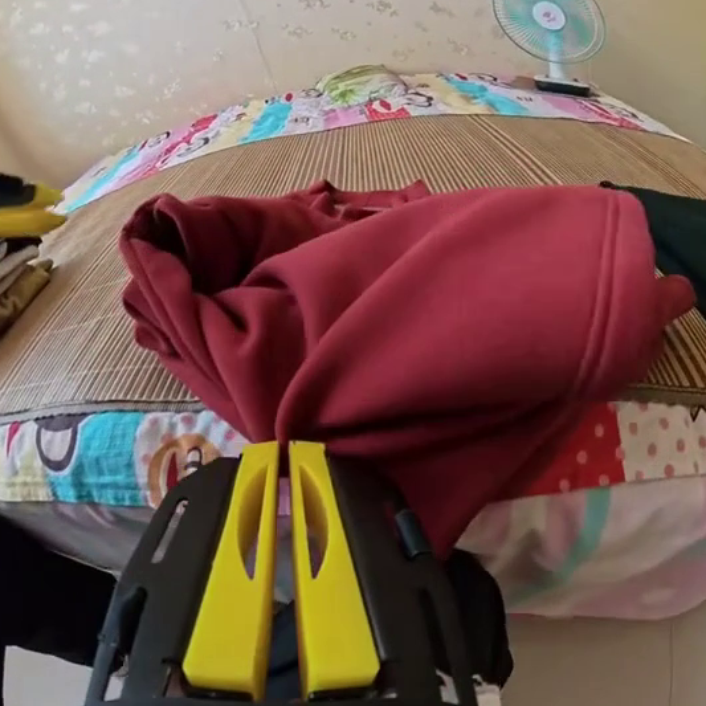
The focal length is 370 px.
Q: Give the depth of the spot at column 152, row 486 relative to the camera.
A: 258 millimetres.
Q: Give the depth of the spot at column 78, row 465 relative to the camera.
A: 276 millimetres.
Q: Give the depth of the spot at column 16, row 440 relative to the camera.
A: 306 millimetres.
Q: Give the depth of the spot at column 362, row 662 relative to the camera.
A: 51 millimetres.
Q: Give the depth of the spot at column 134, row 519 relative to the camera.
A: 275 millimetres.
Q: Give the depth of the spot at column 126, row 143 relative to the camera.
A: 1748 millimetres.
